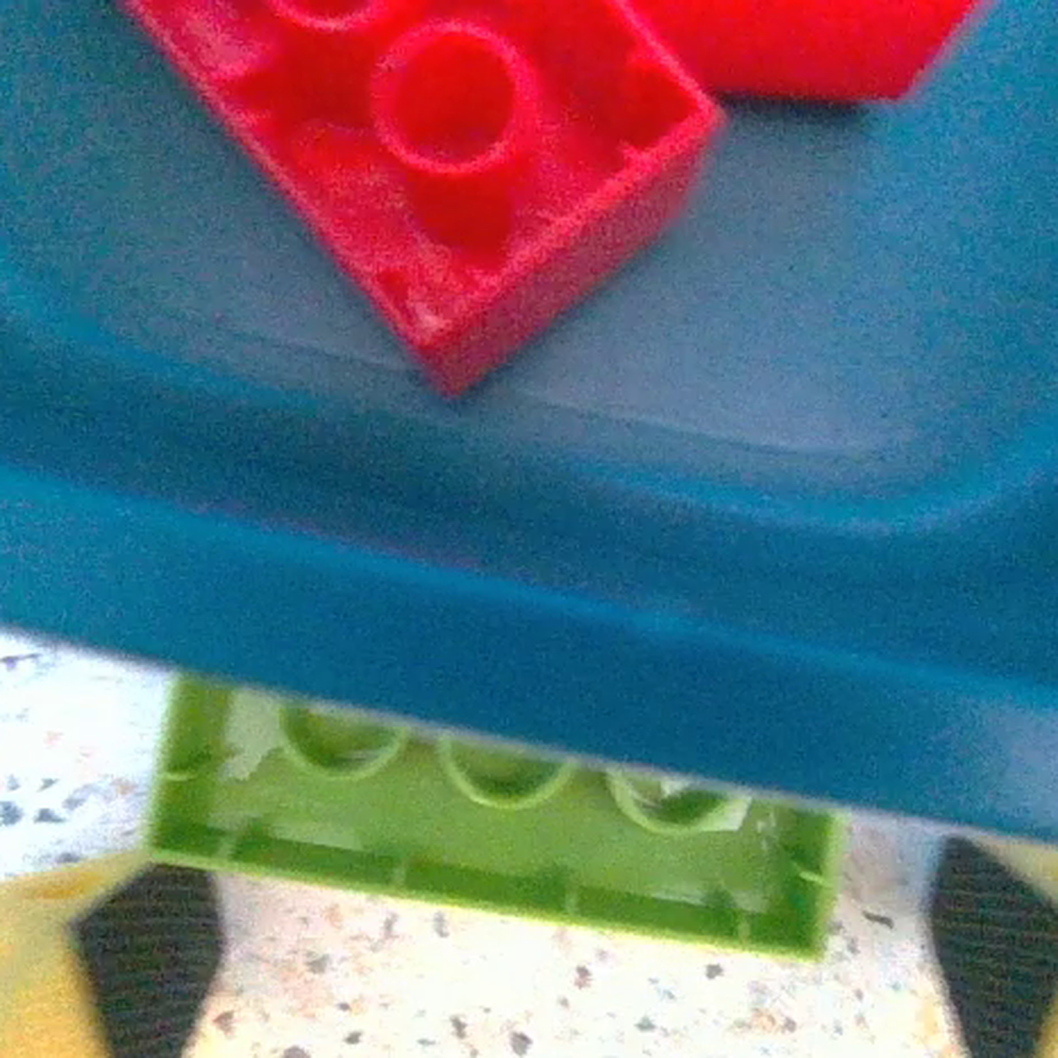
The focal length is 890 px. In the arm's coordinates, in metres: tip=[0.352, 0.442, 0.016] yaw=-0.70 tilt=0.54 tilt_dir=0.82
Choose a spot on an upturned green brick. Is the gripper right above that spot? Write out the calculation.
Upturned green brick: at (496, 829)
Going straight down, the gripper lands at: (568, 884)
Error right in the picture ≈ -0.007 m
Error up in the picture ≈ 0.007 m
Picture right, in the arm's axes = (cos(yaw), sin(yaw)) = (cos(-0.70), sin(-0.70)) = (0.765, -0.644)
Picture up, in the arm's axes = (-sin(yaw), cos(yaw)) = (0.644, 0.765)
Move = error right × picture right + error up × picture up = -0.007 × (0.765, -0.644) + 0.007 × (0.644, 0.765) = (-0.001, 0.010) m
New position = tip + move = (0.352, 0.442) + (-0.001, 0.010) = (0.351, 0.452) m
Length of the move = √((-0.001)² + 0.010²) = 0.010 m
Lined up (within 0.02 m)? 0.010 < 0.02, so yes
